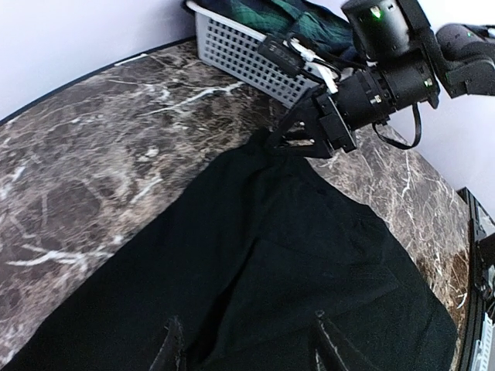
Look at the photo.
For the TCP to aim directly at the white basket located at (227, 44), the required in-plane correction is 2.4 centimeters left and 13.5 centimeters up.
Relative to the gripper, the black cloth located at (260, 246) is on the right.
